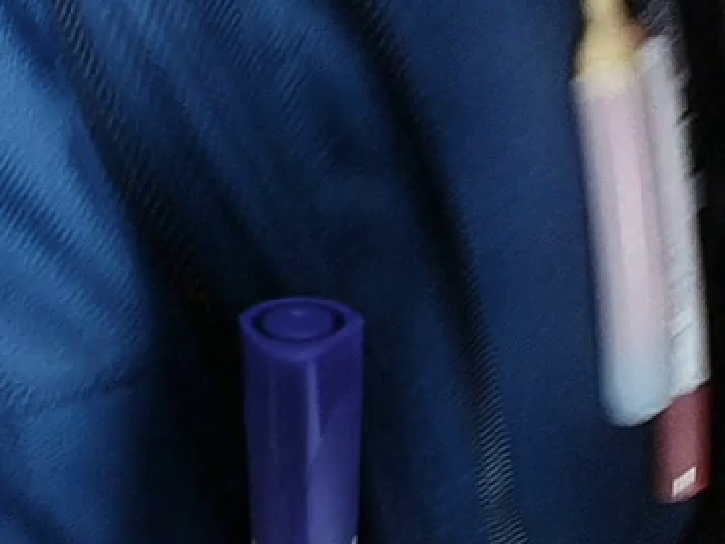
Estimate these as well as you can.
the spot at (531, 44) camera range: 13 cm
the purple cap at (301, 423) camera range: 7 cm
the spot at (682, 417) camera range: 17 cm
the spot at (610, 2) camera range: 15 cm
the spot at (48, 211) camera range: 8 cm
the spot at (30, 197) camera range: 8 cm
